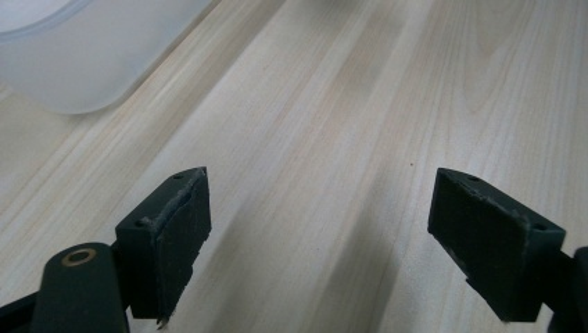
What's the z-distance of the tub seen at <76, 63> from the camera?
It's roughly 10.4 centimetres from the lens.
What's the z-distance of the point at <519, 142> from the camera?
It's roughly 14.5 centimetres from the lens.
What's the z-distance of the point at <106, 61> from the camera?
It's roughly 11.3 centimetres from the lens.
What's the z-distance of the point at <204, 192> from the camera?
It's roughly 8.6 centimetres from the lens.
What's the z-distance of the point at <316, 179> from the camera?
It's roughly 13.0 centimetres from the lens.
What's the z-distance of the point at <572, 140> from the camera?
It's roughly 14.7 centimetres from the lens.
